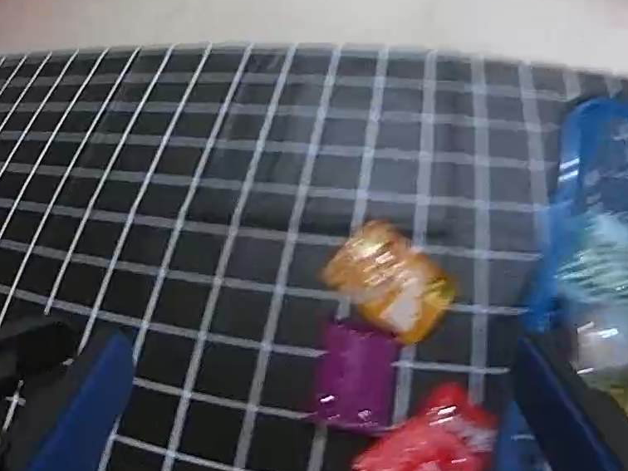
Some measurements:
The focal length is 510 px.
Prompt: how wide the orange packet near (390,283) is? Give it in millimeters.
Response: 68

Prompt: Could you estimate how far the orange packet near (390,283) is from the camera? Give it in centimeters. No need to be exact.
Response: 37

